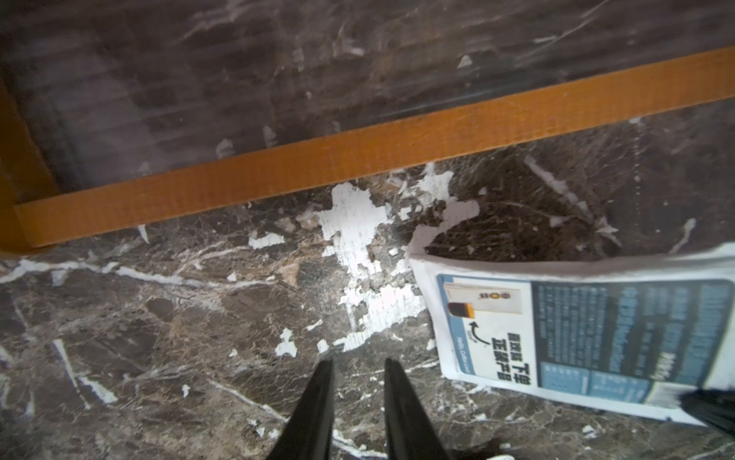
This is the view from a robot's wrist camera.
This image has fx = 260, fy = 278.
(1) Robot, is the grey-blue pouch at (x=577, y=334) under 5 centimeters from your finger tips?
Solution: no
